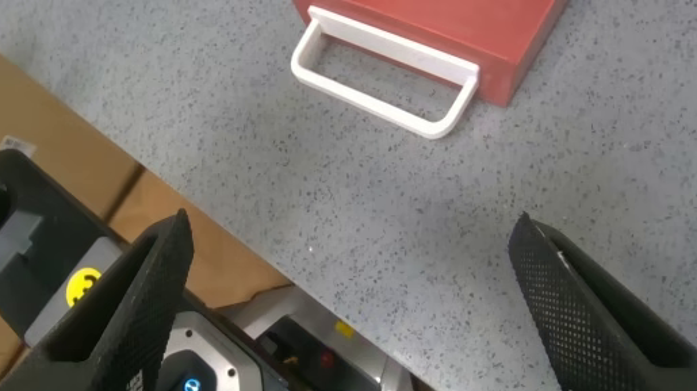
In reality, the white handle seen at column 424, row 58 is 0.058 m wide.
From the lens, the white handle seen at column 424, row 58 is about 0.329 m away.
